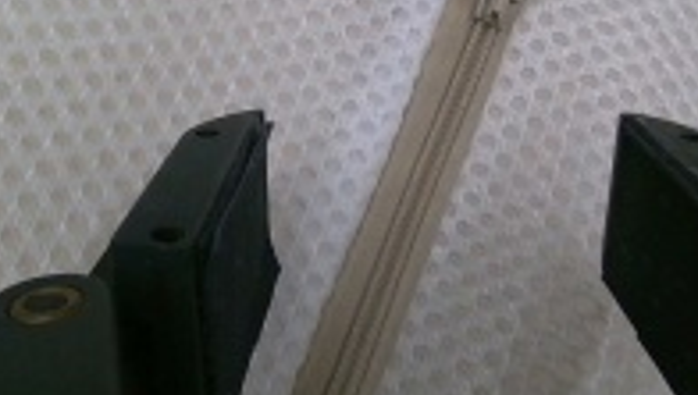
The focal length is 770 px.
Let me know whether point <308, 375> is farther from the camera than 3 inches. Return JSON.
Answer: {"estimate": true}
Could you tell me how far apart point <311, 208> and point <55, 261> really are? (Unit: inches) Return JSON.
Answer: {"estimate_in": 1.3}
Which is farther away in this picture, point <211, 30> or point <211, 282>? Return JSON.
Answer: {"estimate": "point <211, 30>"}
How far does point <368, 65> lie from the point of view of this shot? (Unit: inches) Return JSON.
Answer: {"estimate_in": 4.6}
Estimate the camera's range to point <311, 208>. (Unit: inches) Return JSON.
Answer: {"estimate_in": 4.3}
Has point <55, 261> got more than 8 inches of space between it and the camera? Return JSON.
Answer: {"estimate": false}
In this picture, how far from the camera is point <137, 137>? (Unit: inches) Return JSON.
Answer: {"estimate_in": 4.2}
